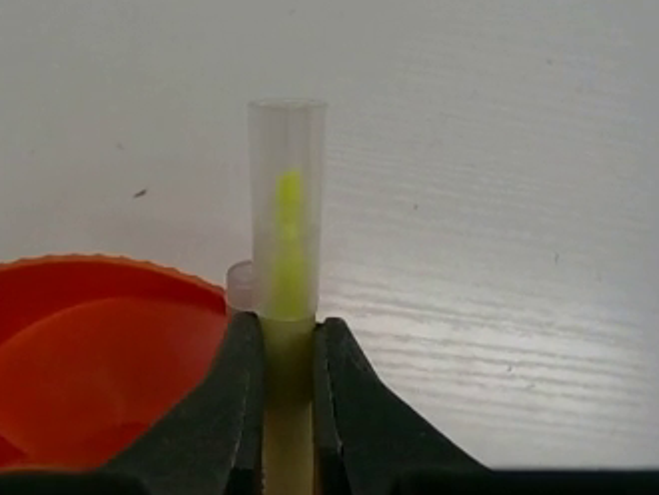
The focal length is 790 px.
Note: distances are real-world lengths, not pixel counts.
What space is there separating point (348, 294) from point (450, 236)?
1.63 inches

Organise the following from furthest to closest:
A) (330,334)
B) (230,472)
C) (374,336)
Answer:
(374,336) > (330,334) > (230,472)

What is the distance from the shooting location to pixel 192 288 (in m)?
0.200

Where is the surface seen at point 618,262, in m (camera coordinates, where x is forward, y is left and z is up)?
(0.279, -0.101, -0.005)

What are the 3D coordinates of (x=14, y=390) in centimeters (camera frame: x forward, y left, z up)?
(24.3, 9.8, -4.4)

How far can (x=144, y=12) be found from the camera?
29.0 centimetres

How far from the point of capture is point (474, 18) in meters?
0.292

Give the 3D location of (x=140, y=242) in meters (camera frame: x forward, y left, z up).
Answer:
(0.276, 0.067, 0.002)

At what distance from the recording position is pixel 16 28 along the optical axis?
0.944ft

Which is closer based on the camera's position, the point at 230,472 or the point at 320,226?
the point at 230,472

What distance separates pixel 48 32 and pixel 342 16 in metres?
0.110

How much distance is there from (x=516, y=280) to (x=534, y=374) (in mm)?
33

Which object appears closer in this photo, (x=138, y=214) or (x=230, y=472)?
(x=230, y=472)

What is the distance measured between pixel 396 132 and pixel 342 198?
3.1cm

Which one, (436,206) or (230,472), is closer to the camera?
(230,472)

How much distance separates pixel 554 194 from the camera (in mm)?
282

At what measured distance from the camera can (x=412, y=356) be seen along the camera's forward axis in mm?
272

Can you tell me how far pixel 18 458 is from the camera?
24.0 centimetres

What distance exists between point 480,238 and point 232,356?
175 millimetres

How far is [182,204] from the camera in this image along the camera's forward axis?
278 millimetres

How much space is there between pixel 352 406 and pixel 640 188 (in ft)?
0.714

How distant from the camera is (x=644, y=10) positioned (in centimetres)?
29.4

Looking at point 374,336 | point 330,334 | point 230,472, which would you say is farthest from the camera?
point 374,336
